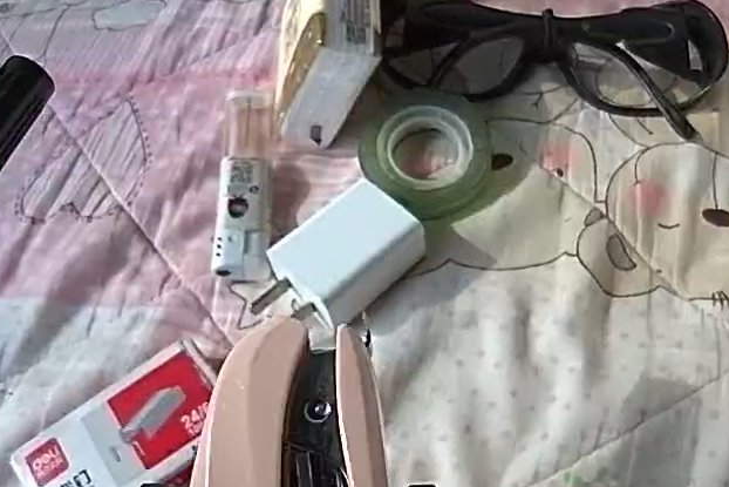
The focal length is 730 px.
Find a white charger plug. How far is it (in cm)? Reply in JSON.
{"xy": [351, 251], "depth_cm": 22.2}
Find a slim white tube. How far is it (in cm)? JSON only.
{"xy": [242, 187], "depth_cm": 25.3}
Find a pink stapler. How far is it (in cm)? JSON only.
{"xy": [292, 480], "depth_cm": 11.5}
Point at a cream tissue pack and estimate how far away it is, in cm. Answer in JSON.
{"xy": [333, 34], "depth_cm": 22.5}
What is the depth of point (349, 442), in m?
0.114
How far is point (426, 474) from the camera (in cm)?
20.4
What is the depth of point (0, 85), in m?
0.137
